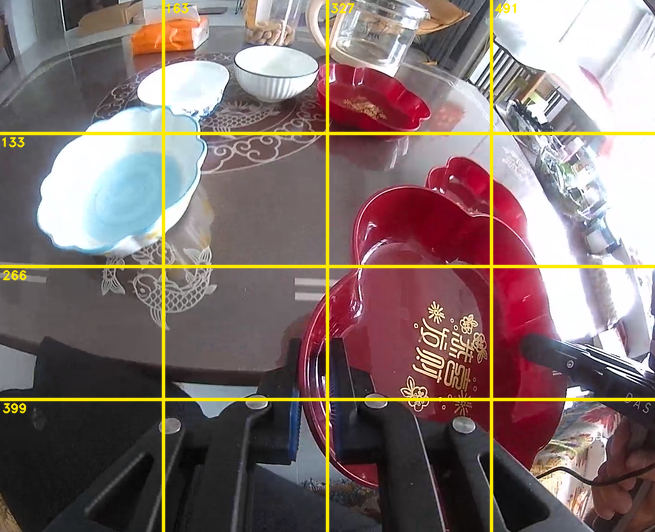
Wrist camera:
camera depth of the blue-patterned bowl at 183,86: 0.281 metres
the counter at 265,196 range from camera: 0.272 metres
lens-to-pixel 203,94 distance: 0.289 metres
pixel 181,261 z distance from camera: 0.223 metres
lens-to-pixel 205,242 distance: 0.236 metres
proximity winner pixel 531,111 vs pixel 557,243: pixel 557,243
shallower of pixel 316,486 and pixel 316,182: pixel 316,182
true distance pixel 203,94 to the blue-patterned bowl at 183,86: 0.033 metres
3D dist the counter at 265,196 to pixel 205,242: 0.076 metres
